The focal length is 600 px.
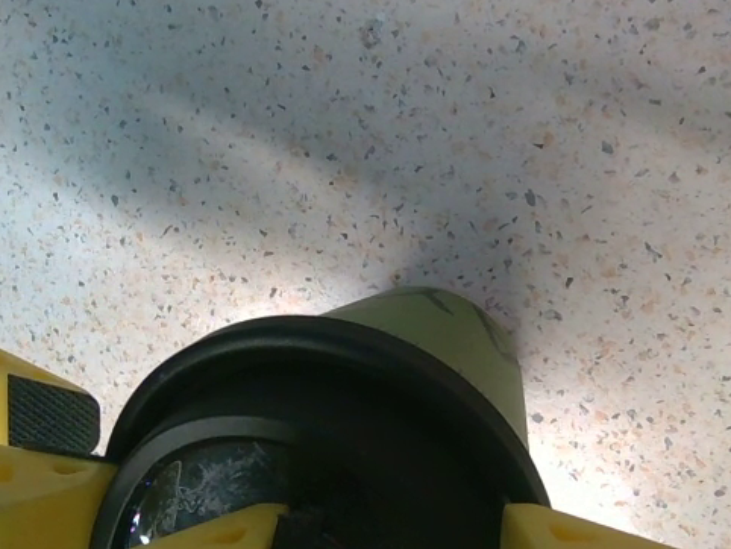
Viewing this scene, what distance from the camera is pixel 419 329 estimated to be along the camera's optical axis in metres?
0.134

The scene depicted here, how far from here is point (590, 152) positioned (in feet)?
0.588

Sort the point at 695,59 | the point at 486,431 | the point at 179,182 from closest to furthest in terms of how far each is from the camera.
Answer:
the point at 486,431
the point at 695,59
the point at 179,182

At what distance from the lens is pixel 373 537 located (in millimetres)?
85

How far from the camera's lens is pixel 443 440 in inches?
3.60

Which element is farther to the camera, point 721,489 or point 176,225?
point 176,225

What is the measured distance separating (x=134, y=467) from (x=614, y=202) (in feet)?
0.495

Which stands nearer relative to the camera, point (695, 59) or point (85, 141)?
point (695, 59)

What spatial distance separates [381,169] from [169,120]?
0.267 ft

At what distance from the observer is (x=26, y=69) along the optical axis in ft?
0.770

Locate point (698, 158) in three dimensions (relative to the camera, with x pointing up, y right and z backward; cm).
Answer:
(3.4, 9.7, -17.0)

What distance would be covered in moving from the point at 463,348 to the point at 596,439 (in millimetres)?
86

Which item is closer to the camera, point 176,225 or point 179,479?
point 179,479

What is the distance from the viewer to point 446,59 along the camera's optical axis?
18.7 cm

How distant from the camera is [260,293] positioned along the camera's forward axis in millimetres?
222

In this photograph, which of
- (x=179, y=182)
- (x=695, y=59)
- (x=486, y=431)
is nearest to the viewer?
(x=486, y=431)

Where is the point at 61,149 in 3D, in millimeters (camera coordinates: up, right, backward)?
(48, -118, -237)

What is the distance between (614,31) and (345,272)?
0.112 m

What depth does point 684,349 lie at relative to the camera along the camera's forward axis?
18.1cm

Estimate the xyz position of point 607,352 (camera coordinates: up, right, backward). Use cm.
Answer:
(-2.5, 7.8, -18.8)

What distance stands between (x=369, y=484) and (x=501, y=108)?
0.137 m

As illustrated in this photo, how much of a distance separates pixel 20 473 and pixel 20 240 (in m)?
0.182

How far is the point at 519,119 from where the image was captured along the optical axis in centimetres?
18.4
